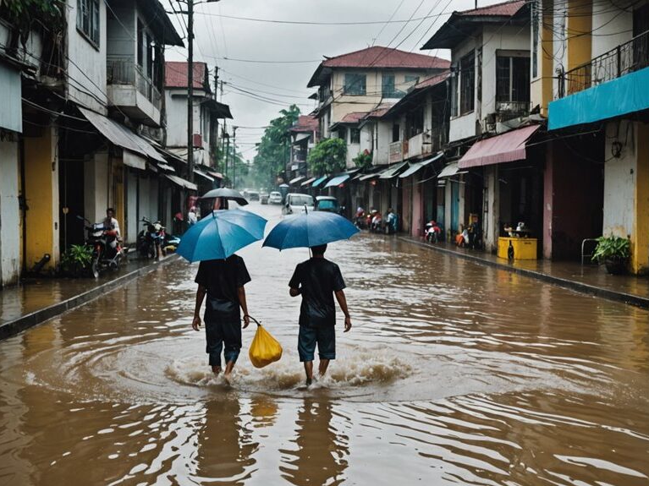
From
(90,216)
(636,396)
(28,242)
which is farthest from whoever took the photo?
(90,216)

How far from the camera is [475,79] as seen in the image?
26941mm

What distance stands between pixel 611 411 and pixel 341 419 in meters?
2.37

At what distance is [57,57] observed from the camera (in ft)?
52.9

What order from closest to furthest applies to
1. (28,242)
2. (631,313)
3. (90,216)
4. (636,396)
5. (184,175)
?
(636,396) < (631,313) < (28,242) < (90,216) < (184,175)

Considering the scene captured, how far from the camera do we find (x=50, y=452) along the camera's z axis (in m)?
5.31

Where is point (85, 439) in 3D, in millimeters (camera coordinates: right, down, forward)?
(-1829, 1507, 5620)

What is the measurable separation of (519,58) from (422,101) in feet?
40.2

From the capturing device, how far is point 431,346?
940 centimetres

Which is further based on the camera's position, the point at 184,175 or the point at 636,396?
the point at 184,175

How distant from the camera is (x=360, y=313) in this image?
1222 cm

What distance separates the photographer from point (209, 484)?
15.4 feet

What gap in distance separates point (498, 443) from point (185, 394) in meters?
3.10

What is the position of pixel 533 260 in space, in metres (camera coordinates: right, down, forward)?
(6.36, 0.54, 21.90)

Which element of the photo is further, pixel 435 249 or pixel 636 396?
pixel 435 249

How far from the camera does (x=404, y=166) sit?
39184 mm

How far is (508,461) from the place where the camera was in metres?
5.09

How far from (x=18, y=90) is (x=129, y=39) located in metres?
11.8

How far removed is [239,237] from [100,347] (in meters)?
3.30

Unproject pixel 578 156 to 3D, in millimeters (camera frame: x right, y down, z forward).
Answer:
(7625, -2593, 21554)

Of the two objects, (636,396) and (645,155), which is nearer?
(636,396)

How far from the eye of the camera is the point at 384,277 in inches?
715

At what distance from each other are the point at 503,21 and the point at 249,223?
20626mm
